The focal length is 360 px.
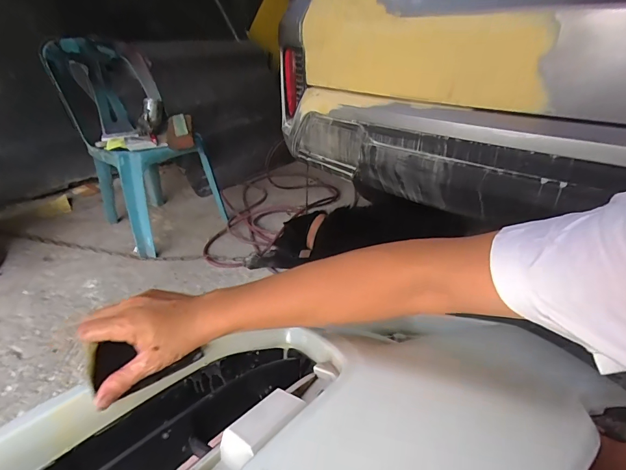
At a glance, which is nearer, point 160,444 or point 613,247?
point 613,247

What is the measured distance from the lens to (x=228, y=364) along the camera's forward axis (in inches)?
18.28

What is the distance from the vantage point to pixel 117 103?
1505 millimetres

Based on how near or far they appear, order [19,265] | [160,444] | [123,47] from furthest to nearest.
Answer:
[123,47] > [19,265] > [160,444]

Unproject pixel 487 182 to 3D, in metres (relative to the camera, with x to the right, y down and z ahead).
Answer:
(0.317, -0.095, 0.659)

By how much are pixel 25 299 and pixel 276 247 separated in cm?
85.8

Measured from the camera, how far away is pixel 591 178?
55.4 centimetres

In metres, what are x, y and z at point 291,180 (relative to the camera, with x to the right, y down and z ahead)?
(-0.125, -0.316, 2.083)

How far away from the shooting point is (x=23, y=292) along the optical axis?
1.230 meters

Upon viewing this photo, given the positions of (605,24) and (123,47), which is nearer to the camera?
(605,24)

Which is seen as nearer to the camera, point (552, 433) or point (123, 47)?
point (552, 433)

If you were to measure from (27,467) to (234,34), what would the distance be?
2340 mm

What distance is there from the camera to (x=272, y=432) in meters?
0.292

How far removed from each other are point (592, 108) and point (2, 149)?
220.0cm

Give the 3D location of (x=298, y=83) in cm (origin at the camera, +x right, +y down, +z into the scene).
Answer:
(-4.1, -42.3, 100.9)

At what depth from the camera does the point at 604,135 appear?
1.766ft

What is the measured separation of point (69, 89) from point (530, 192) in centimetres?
154.2

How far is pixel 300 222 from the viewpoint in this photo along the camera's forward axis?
1.342 meters

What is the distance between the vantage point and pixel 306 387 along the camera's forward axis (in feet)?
1.209

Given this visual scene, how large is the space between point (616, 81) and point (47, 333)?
147.5 centimetres

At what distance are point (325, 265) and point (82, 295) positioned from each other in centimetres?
116.6

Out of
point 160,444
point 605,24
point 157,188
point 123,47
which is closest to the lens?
point 160,444

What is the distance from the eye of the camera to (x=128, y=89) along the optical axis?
1529 millimetres
